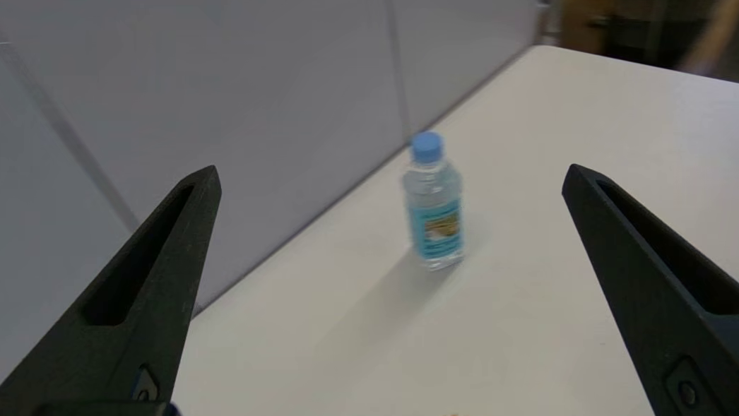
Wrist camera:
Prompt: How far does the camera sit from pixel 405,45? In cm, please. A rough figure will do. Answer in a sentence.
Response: That's 64 centimetres.

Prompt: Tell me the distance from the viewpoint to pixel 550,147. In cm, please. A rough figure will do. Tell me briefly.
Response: Close to 68 centimetres.

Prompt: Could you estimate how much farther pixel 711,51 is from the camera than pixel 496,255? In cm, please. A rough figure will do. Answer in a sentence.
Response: It's 108 centimetres farther away.

